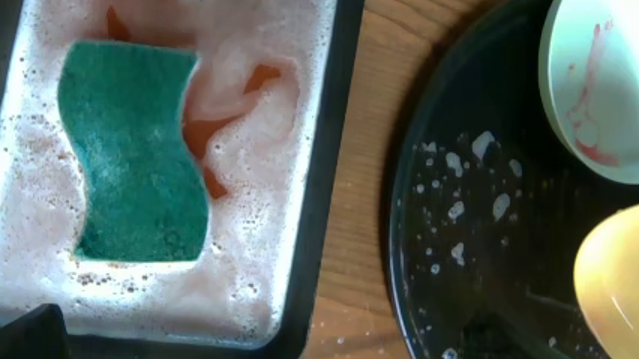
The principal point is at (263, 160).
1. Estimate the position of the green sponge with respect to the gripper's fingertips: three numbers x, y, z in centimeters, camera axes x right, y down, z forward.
(-7.4, -7.4, 16.3)
